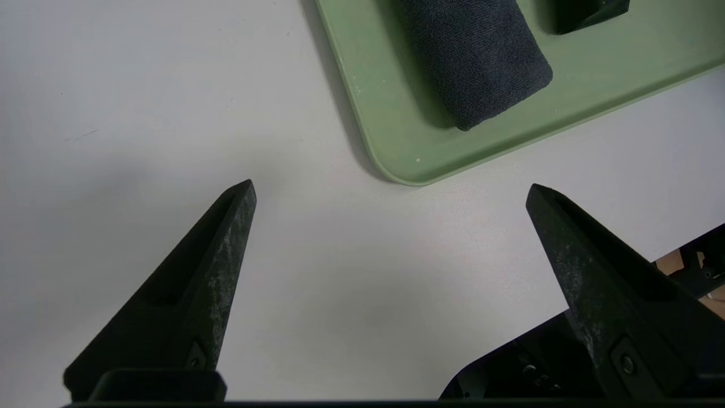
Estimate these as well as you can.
Operator: Work out how far the spot at <489, 133> is from the spot at <580, 246>. Measure in metres. Just the number.
Robot: 0.19
Operator: The spot at <580, 246> is it farther from camera than the spot at <171, 388>?
Robot: yes
Operator: Work out how far the spot at <487, 236> is from the camera's viewpoint. Measure in metres. Just the number.
Robot: 0.27
Operator: how about the spot at <385, 174>, is it farther than 0.4m from the camera
Robot: no
Operator: Does the spot at <370, 306> sit beyond the 0.5m mark from the camera?
Robot: no
